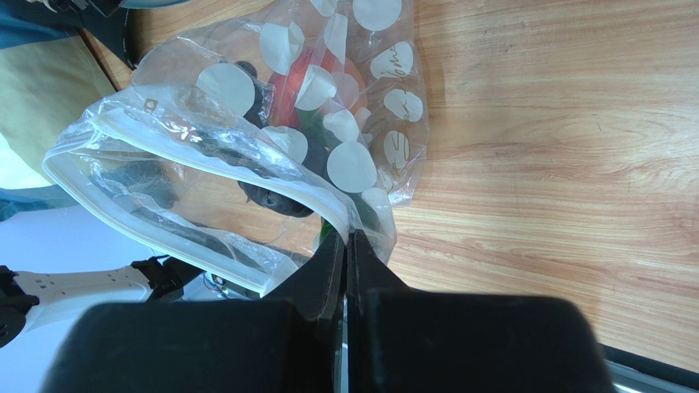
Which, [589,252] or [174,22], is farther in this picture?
[174,22]

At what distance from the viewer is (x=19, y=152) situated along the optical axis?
0.515 meters

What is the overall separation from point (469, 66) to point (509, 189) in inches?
3.59

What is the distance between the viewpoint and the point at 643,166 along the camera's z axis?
198 mm

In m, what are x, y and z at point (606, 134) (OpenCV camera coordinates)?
(0.151, -0.035, 0.200)

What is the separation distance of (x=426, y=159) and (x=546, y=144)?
0.282ft

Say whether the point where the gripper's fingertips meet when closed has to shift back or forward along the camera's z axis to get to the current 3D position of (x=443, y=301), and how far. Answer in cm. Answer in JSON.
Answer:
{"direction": "back", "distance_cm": 11.5}

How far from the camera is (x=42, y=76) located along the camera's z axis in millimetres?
489

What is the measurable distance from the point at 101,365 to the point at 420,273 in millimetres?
345

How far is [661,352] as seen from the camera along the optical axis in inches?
9.73

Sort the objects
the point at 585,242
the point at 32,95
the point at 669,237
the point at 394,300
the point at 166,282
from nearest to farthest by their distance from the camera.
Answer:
the point at 394,300
the point at 669,237
the point at 585,242
the point at 32,95
the point at 166,282

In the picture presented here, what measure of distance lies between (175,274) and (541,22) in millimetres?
665

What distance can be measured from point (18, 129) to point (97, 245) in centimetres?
43.7

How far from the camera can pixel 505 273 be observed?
29.2 cm

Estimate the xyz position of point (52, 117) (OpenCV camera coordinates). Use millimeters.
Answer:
(-425, -114, 506)

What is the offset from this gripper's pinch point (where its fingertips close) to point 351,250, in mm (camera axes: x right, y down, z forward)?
(3, 1, -33)

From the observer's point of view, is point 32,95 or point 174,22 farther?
point 32,95

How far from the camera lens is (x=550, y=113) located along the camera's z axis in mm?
212

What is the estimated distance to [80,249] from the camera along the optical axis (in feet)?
2.715

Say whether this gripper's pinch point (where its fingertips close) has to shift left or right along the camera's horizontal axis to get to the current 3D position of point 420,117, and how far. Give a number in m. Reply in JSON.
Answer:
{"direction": "right", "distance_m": 0.053}

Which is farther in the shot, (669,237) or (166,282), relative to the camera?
(166,282)

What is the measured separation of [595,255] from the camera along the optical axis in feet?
0.785

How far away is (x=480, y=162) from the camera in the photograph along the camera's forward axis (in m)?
0.256

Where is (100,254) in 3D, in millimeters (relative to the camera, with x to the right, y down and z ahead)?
(-604, 146, 860)

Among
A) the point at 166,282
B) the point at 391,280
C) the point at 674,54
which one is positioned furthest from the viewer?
the point at 166,282

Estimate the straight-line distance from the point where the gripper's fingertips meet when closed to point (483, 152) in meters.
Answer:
0.150

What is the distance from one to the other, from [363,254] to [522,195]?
18.5 centimetres
